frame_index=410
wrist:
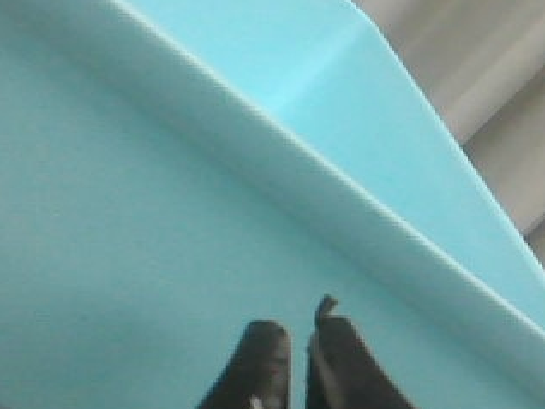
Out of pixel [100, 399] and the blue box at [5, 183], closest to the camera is the blue box at [5, 183].
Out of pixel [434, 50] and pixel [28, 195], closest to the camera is pixel [28, 195].
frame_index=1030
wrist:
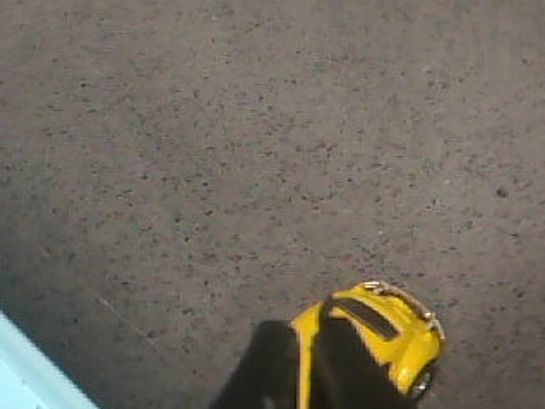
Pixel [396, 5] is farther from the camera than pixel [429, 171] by 68 millimeters.
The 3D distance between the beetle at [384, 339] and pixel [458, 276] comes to 62 millimeters.
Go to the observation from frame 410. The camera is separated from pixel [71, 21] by 148 millimeters.
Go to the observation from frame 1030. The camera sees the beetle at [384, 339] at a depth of 285 millimeters.
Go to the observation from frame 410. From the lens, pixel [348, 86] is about 438 millimeters away.
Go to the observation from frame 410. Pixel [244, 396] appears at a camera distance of 89 millimeters.
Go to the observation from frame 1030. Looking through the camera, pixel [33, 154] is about 412 millimeters away.
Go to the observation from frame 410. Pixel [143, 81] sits 155 millimeters from the camera.
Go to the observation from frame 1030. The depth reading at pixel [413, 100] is 393 millimeters.
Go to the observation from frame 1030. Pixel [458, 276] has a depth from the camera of 333 millimeters.
